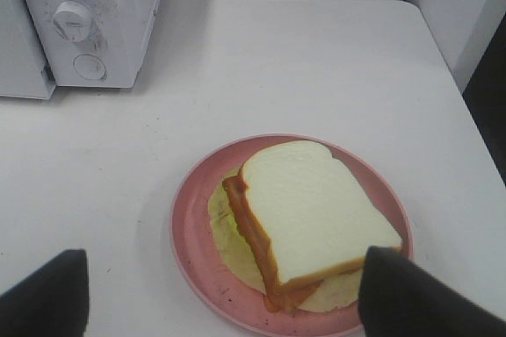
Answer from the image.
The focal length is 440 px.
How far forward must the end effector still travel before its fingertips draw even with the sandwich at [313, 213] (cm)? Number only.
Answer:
22.3
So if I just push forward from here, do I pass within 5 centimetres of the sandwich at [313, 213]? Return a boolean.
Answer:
false
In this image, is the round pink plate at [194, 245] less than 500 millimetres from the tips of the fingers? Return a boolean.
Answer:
true
